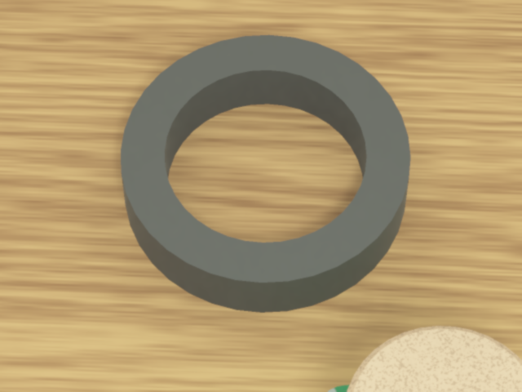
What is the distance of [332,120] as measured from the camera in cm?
73.5

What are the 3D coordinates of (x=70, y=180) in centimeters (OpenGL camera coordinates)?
(-7.4, 0.6, -72.7)

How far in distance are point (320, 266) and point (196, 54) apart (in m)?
0.104

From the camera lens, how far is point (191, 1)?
77.0 centimetres

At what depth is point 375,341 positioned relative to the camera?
2.270 ft

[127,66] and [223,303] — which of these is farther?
[127,66]

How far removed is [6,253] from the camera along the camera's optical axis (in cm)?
71.0

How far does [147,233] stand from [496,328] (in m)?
0.134

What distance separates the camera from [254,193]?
0.724 metres

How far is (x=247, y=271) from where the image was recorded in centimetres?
67.9

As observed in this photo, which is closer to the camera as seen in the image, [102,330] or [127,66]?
[102,330]

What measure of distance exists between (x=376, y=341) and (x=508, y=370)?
0.118m

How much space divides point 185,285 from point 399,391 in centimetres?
14.5

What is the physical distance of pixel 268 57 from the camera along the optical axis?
0.727 meters

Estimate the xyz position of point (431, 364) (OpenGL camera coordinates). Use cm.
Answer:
(5.3, -5.2, -57.9)

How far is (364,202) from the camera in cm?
69.4

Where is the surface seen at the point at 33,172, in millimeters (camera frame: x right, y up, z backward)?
(-89, 9, -729)

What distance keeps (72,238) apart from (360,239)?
0.111 meters

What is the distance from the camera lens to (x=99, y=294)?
27.62 inches

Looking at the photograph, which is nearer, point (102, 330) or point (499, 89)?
point (102, 330)

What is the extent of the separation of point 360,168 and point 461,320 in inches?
2.93
